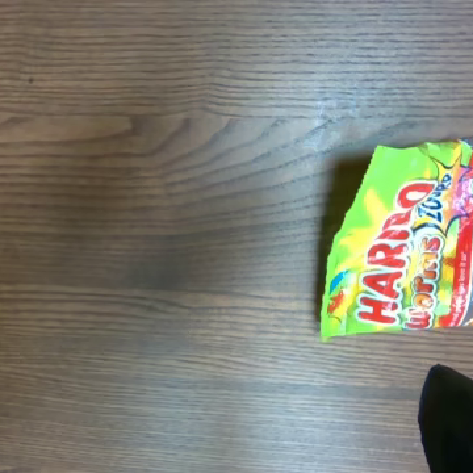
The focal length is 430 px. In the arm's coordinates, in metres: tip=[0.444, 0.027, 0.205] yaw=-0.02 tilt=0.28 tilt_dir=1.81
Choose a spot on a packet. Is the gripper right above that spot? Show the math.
Packet: pixel (455, 238)
Spot straight below the gripper: (209, 231)
Error right in the image ≈ 0.154 m
Error up in the image ≈ 0.004 m
Image right, in the arm's axes = (cos(yaw), sin(yaw)) = (cos(-0.02), sin(-0.02)) = (1.000, -0.020)
Image up, in the arm's axes = (-sin(yaw), cos(yaw)) = (0.020, 1.000)
Move = error right × image right + error up × image up = 0.154 × (1.000, -0.020) + 0.004 × (0.020, 1.000) = (0.154, 0.001) m
Target = tip + move = (0.444, 0.027) + (0.154, 0.001) = (0.598, 0.028) m
Length of the move = √(0.154² + 0.001²) = 0.154 m
Lined up (within 0.02 m)? 0.154 ≥ 0.02, so no
